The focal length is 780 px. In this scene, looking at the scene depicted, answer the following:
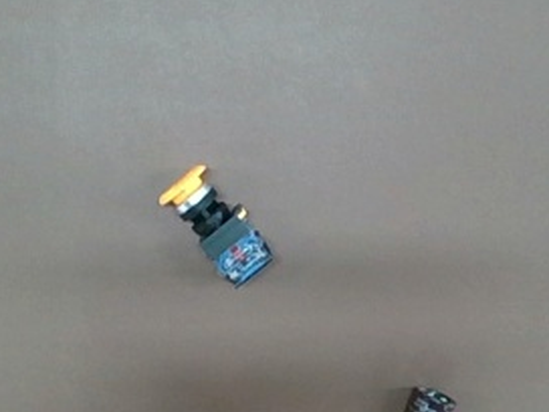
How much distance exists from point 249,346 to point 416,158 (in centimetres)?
17.8

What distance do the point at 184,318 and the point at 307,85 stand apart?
0.601ft

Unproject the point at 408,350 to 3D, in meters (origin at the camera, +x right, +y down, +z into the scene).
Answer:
(0.098, 0.106, 0.563)

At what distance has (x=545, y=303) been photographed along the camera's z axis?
0.56m

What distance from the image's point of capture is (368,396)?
1.855 ft

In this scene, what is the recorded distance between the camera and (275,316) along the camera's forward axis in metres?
0.56

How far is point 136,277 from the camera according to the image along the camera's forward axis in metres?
0.55

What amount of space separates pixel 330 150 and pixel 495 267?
0.480 feet

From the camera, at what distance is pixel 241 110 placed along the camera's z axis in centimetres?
54.2

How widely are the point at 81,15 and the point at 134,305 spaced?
200 mm

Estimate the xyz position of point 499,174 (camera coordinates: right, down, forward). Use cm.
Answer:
(15.8, -2.1, 55.3)

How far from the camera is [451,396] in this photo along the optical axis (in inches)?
22.33

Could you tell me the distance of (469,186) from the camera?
55.3 cm

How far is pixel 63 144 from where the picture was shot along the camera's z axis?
0.54 m

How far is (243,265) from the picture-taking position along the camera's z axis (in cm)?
52.3

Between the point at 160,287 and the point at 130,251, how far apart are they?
3.3cm

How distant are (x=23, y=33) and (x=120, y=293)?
18.6cm

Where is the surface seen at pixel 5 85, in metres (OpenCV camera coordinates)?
(-0.181, -0.080, 0.533)
